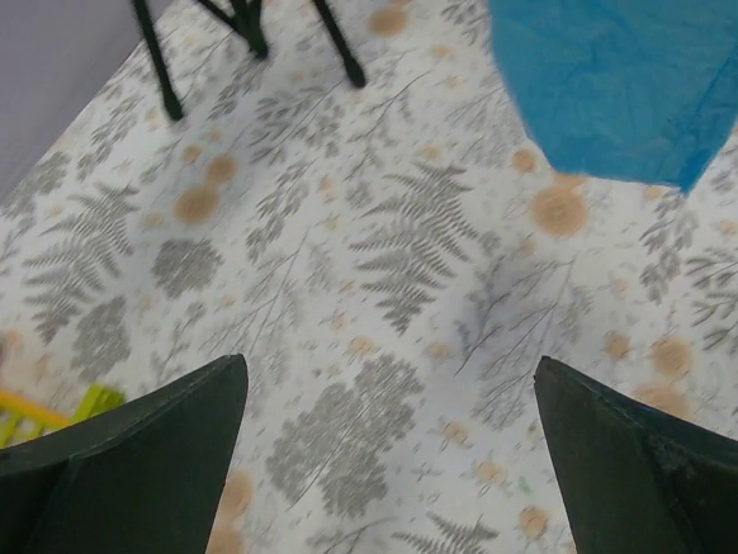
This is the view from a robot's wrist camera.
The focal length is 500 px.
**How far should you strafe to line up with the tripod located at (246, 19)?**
Measured left/right from the fingertips, the tripod located at (246, 19) sits 13.8 centimeters to the left.

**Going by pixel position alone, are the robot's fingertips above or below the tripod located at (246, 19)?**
In the image, the robot's fingertips are below the tripod located at (246, 19).

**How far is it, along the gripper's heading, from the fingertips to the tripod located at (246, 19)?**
For the fingertips to be even with the tripod located at (246, 19), the arm must advance 40.8 centimeters.

